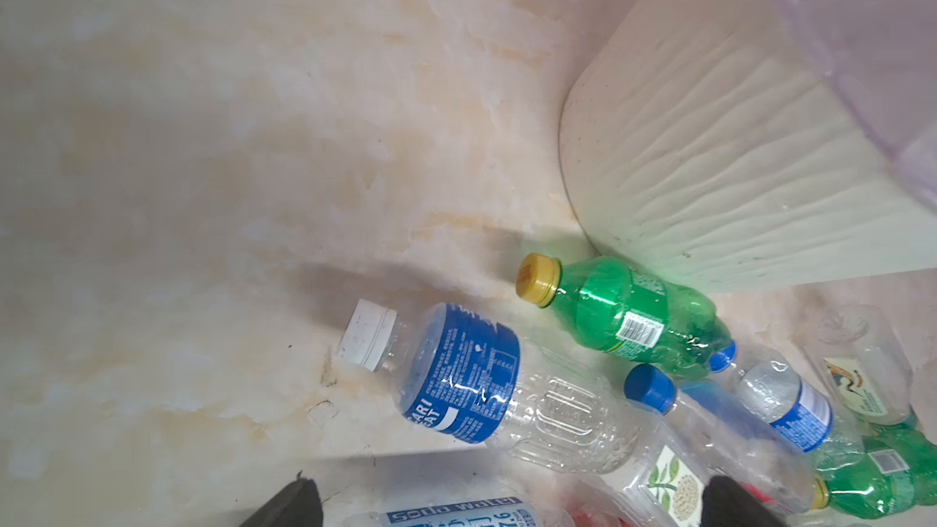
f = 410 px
Query: Suppose the green bottle located at (632, 315) gets flicked horizontally so it leaves the picture as soon as possible. Does it go left or right? Return JSON.
Result: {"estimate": "right"}
Query: Which way, right or left, should the green bottle located at (632, 315) be pushed, as seen from the camera, to bring it to the middle of the picture? Return JSON.
Result: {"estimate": "left"}
